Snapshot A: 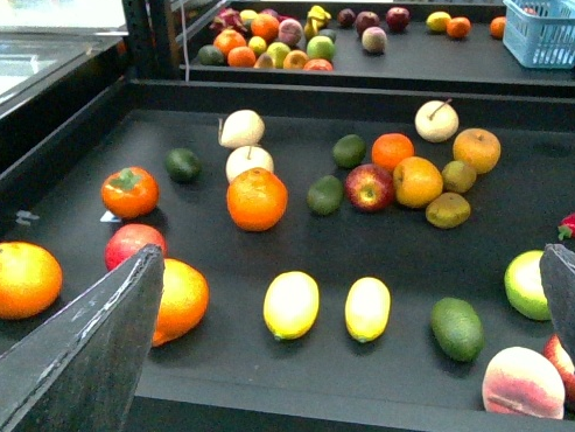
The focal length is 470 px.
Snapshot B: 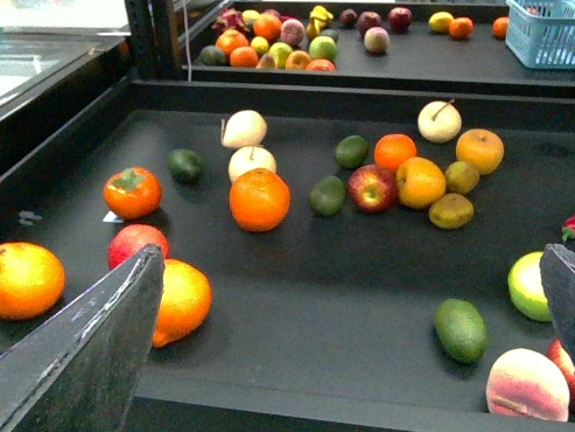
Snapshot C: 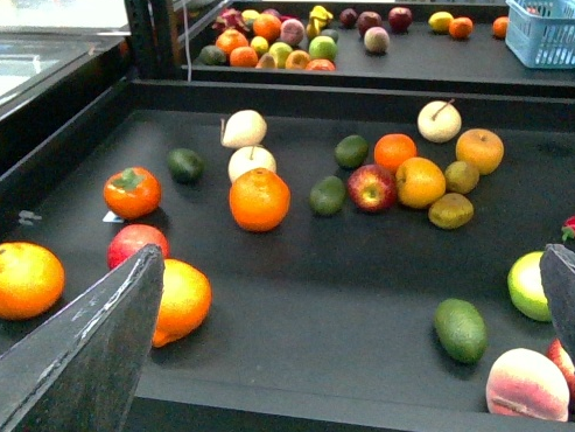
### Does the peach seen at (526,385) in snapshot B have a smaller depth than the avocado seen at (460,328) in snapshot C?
Yes

